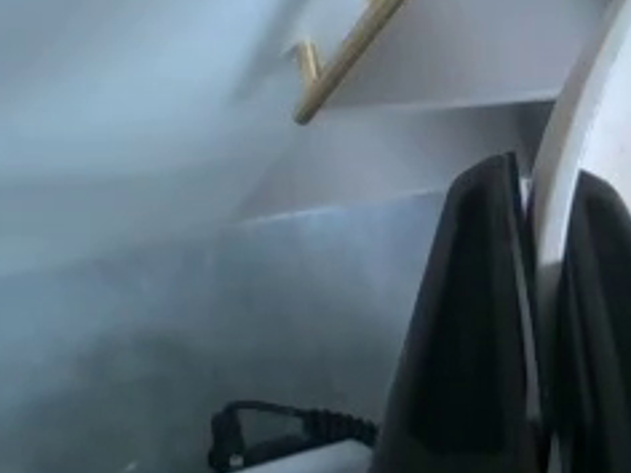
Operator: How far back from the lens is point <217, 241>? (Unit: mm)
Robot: Approx. 995 mm
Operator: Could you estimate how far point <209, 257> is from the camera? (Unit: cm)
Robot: Approx. 98 cm
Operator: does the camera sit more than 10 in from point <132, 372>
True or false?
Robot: True
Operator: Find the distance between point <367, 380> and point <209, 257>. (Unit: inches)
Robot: Approx. 9 in
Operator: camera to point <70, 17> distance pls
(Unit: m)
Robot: Approx. 0.35 m
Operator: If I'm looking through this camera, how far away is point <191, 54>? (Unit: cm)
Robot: Approx. 41 cm
